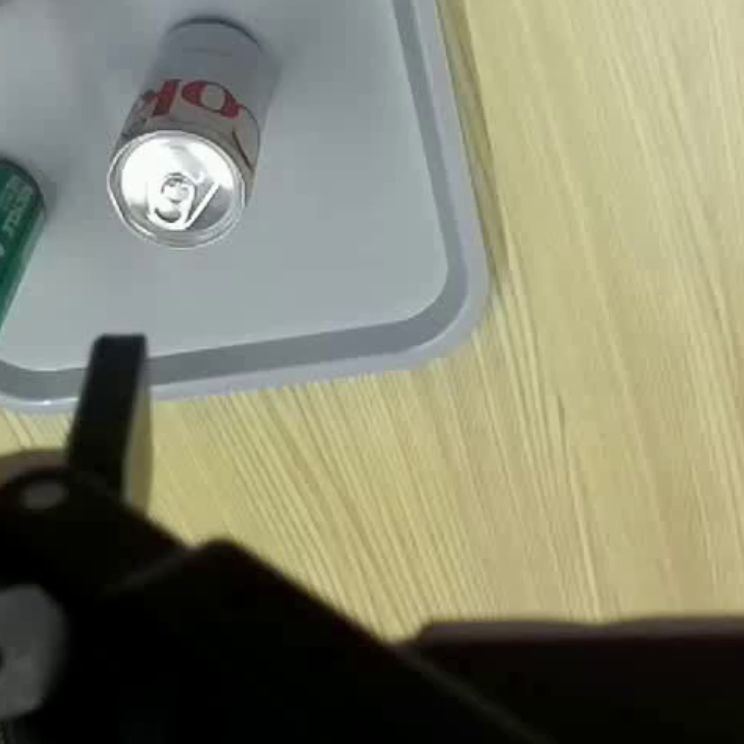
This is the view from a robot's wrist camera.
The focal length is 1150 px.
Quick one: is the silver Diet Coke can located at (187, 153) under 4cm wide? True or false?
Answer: false
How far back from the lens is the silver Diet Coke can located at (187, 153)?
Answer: 44cm
